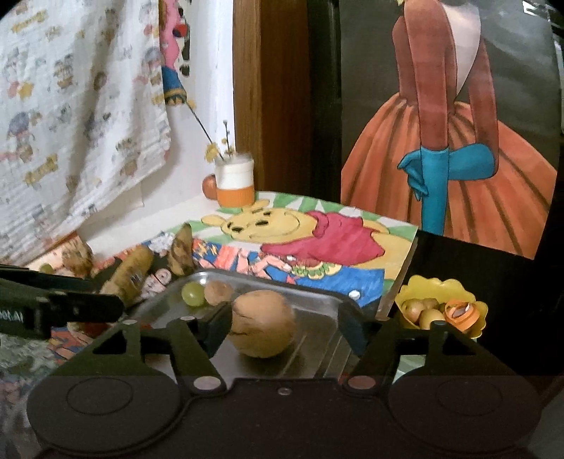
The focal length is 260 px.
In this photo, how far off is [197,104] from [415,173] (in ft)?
1.825

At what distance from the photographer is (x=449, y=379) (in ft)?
0.163

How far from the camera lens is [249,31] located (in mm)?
444

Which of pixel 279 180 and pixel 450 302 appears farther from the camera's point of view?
pixel 279 180

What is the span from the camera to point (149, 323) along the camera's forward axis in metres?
0.228

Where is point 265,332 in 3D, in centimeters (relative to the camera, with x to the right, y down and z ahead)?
(-1.2, 5.7, 16.2)

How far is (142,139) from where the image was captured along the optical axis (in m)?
0.430

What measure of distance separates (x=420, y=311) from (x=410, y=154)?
374mm

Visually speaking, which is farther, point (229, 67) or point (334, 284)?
point (229, 67)

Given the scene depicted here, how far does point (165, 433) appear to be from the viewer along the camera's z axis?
3.7cm

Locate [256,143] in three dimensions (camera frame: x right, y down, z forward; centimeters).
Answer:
(-6.3, -22.1, 55.6)

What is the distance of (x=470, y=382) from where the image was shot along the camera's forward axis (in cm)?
4.6

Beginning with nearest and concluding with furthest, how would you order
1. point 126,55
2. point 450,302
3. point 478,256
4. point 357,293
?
point 357,293 < point 126,55 < point 450,302 < point 478,256

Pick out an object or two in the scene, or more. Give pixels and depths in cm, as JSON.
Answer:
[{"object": "tray", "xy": [317, 304], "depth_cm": 23.9}, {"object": "tan fruit", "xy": [263, 323], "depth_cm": 16.1}, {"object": "grape", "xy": [193, 293], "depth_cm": 25.5}]

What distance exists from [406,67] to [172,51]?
0.543 metres

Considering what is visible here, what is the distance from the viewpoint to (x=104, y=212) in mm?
425

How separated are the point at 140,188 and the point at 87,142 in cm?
16.2

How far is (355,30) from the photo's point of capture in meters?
0.501
